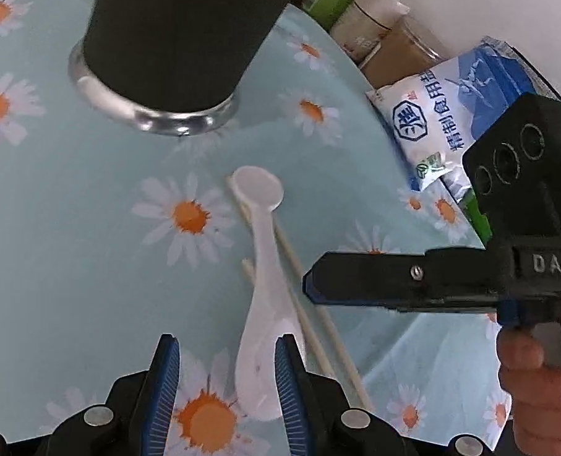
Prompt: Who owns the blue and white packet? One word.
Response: Unknown

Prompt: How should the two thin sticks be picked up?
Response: Grip them gently near the middle so they don't snap or roll away.

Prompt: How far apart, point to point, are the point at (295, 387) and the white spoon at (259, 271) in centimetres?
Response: 10.1 centimeters

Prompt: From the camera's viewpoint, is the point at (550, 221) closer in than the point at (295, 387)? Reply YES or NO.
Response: NO

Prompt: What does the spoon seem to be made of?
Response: It seems to be made of plastic.

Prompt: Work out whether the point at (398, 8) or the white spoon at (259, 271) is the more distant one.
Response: the point at (398, 8)

